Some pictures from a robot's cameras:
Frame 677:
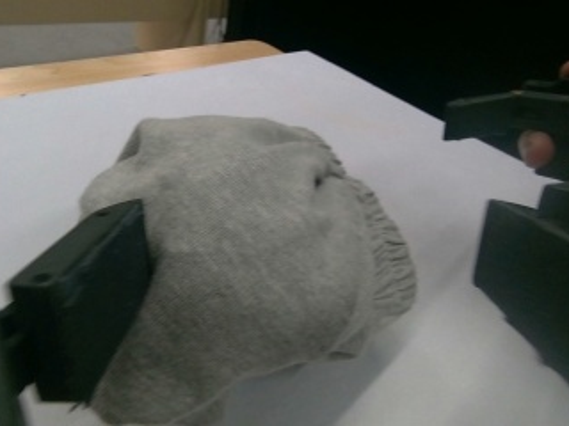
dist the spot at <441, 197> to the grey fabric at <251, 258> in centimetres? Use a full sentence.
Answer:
The distance of the spot at <441, 197> from the grey fabric at <251, 258> is about 30.5 cm.
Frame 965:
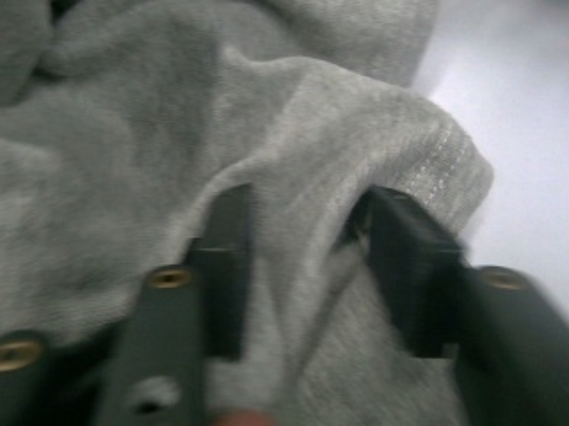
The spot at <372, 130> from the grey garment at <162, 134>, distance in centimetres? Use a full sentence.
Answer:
The actual distance between the spot at <372, 130> and the grey garment at <162, 134> is close to 6.6 cm.
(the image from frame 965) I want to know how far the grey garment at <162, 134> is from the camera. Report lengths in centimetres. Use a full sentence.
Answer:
In camera coordinates, the grey garment at <162, 134> has a depth of 12.3 cm.
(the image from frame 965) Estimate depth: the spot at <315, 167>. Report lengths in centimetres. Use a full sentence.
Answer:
Along the camera's viewing axis, the spot at <315, 167> is 10.9 cm out.
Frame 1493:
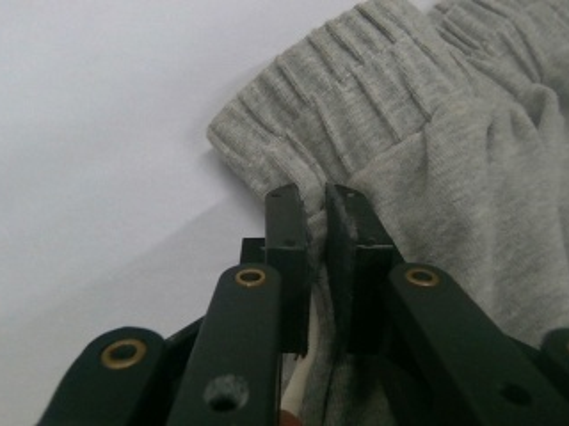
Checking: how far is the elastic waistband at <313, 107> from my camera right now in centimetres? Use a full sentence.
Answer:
The depth of the elastic waistband at <313, 107> is 14.6 cm.
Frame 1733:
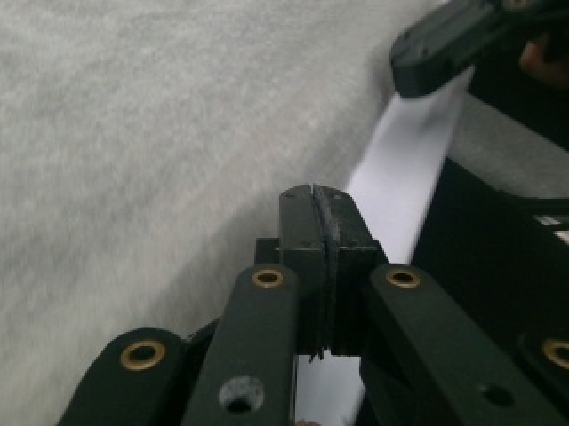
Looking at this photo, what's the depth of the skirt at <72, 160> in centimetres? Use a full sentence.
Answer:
The skirt at <72, 160> is at a depth of 12.8 cm.
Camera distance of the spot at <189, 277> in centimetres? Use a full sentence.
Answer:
Measured from the camera, the spot at <189, 277> is 11.8 cm away.
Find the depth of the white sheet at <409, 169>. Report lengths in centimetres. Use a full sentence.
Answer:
From where the picture was taken, the white sheet at <409, 169> is about 17.3 cm away.
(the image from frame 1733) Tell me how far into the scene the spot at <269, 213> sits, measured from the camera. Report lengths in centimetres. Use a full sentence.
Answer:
The spot at <269, 213> lies at roughly 13.7 cm from the camera.
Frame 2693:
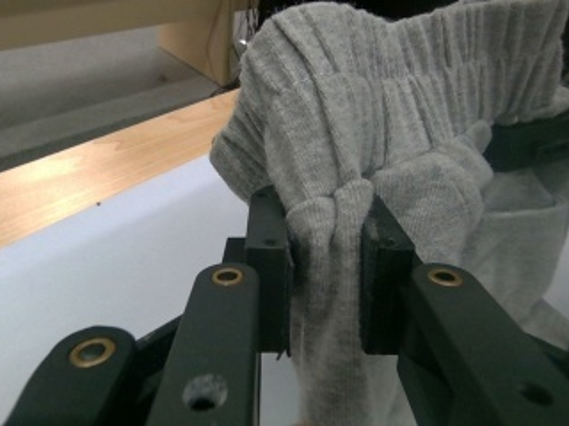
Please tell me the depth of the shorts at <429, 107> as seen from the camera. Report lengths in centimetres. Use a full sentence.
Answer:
The distance between the camera and the shorts at <429, 107> comes out to 12.1 cm.
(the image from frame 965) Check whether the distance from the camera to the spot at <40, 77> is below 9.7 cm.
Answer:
No
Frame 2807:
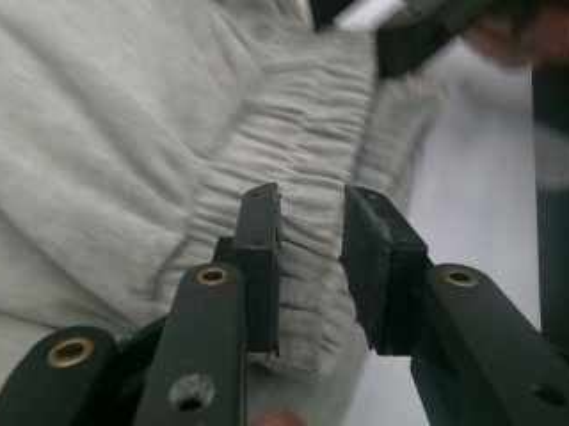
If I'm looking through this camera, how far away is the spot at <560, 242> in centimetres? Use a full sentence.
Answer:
In camera coordinates, the spot at <560, 242> has a depth of 18.6 cm.
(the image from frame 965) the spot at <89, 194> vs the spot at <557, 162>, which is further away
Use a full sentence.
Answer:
Seen from the camera, of the spot at <89, 194> and the spot at <557, 162> the further one is the spot at <557, 162>.
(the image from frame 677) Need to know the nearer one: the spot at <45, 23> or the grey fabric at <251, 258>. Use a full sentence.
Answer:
Weighing the spot at <45, 23> against the grey fabric at <251, 258> for camera distance, the nearer is the grey fabric at <251, 258>.
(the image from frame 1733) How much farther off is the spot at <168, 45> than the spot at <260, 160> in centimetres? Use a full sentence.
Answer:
Taking the spot at <260, 160> as the reference, the spot at <168, 45> is farther away by 2.4 cm.
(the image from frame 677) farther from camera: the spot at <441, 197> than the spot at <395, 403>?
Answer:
Yes
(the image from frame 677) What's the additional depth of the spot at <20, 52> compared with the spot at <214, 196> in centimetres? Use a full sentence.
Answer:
The distance from the camera to the spot at <20, 52> minus the distance to the spot at <214, 196> comes out to 163.9 cm.
